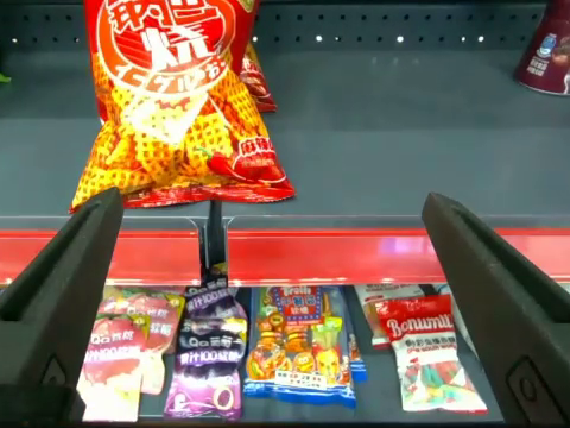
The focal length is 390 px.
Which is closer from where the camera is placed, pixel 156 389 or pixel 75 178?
pixel 75 178

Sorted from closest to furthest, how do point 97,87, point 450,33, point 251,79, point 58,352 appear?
point 58,352 → point 97,87 → point 251,79 → point 450,33

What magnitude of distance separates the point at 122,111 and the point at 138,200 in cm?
5.1

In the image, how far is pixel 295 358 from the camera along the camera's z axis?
48.4cm

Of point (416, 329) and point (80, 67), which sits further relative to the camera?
point (416, 329)

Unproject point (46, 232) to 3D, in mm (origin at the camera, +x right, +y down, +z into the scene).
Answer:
(-141, 11, 218)

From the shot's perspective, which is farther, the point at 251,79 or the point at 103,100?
the point at 251,79

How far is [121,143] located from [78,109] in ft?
0.457

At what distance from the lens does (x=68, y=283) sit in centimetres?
8.1

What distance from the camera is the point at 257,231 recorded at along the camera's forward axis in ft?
0.724

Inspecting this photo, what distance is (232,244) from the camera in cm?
21.9

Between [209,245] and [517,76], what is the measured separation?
1.043 ft

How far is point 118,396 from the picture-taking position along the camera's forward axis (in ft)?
1.461

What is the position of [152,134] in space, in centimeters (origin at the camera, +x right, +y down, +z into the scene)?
(-7.0, -4.1, 20.0)

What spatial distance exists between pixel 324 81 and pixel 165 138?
0.646 ft

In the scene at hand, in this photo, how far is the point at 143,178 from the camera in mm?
207

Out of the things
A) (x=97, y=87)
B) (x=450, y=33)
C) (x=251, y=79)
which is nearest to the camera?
(x=97, y=87)

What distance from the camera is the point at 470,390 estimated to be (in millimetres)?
498

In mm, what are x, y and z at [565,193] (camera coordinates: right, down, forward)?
(176, -13, 267)

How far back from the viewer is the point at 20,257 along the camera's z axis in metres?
0.216

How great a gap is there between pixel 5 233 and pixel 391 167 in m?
0.245

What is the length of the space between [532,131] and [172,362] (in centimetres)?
45.1

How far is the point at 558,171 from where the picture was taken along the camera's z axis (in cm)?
28.3
